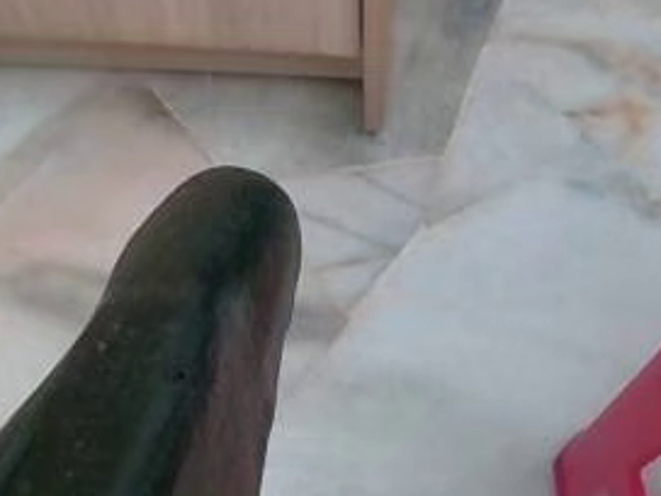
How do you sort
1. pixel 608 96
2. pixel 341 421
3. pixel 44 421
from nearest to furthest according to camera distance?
pixel 44 421, pixel 341 421, pixel 608 96

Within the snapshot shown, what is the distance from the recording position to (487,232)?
0.770 m

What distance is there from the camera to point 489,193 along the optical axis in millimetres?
790

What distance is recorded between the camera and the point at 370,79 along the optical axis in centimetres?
76.7

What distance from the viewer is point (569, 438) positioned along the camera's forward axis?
67.8 centimetres

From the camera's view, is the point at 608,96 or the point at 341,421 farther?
the point at 608,96

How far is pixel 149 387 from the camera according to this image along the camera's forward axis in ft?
0.222

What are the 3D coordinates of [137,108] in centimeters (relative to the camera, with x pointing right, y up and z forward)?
(-15.9, 11.7, 84.3)

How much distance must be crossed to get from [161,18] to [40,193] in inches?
6.83

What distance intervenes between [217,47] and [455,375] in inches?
11.98

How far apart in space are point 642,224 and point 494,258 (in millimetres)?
127

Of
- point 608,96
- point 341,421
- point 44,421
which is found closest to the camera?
point 44,421

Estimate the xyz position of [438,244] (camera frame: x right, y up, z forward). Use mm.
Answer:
(85, 3, 764)

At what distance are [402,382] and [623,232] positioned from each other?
8.67 inches

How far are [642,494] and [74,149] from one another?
0.525 m

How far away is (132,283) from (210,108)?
0.773 m

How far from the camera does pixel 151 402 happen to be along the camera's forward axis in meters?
0.066

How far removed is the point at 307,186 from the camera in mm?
797

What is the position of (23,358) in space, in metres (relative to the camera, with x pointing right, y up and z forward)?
(-0.213, -0.077, 0.725)

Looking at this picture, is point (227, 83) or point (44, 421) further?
point (227, 83)

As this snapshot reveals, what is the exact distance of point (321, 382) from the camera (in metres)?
0.707

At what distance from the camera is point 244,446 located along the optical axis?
0.086m
